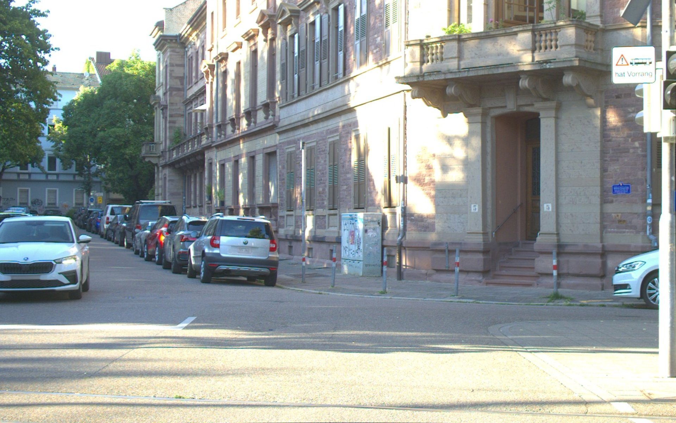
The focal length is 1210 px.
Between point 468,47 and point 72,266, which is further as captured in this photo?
point 468,47

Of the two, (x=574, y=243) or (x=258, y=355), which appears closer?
(x=258, y=355)

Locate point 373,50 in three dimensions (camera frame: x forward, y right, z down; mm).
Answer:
(32992, 1042, -4243)

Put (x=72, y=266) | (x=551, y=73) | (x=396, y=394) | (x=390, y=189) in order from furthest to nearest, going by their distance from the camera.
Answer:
1. (x=390, y=189)
2. (x=551, y=73)
3. (x=72, y=266)
4. (x=396, y=394)

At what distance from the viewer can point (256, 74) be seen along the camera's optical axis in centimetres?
4931

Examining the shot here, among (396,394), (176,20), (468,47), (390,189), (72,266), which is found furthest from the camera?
(176,20)

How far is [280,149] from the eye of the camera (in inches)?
1741

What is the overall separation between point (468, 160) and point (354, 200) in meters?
7.22

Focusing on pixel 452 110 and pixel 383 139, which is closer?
pixel 452 110

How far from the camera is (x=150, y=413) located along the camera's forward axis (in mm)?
9203

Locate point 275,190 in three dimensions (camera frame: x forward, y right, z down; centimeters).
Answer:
(4538, -226, -64)

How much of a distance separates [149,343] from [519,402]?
5.44 meters

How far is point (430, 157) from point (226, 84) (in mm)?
29261

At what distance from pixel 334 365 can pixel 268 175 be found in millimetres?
34366

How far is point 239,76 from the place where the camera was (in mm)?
53020

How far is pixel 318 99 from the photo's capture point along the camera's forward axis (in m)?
38.8

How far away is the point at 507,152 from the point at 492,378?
16718 mm

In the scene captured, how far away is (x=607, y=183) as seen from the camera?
25388 millimetres

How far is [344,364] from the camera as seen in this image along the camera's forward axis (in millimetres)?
12212

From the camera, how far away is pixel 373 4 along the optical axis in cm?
3289

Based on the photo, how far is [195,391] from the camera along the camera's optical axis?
10295 millimetres

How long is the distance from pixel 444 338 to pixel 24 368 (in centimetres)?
559

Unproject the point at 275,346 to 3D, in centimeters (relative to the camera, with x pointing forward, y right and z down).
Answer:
(1390, -70, 159)
